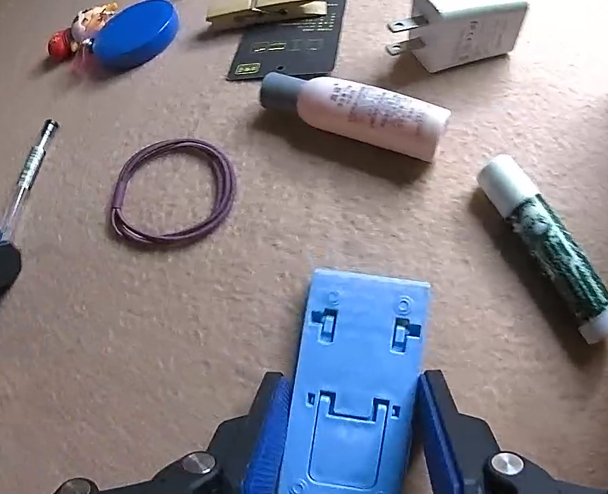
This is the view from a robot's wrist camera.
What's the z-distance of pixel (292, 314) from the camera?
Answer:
5.4 in
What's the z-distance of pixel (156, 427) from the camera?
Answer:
5.0 in
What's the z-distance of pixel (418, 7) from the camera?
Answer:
5.9 in
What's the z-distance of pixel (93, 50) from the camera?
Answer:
7.7 in
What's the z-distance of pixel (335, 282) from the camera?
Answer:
5.1 in
